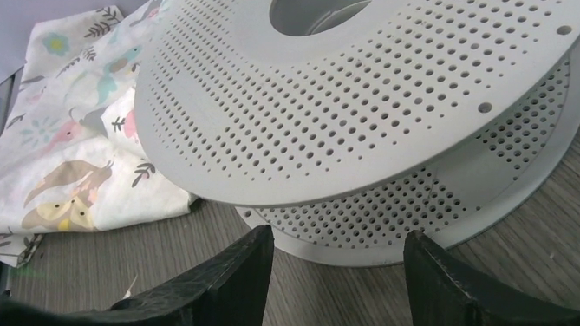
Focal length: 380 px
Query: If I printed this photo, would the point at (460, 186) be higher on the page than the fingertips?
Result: yes
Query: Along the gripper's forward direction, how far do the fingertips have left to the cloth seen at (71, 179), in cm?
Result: 8.3 centimeters
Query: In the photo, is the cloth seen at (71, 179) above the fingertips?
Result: yes
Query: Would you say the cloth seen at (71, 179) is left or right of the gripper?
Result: left
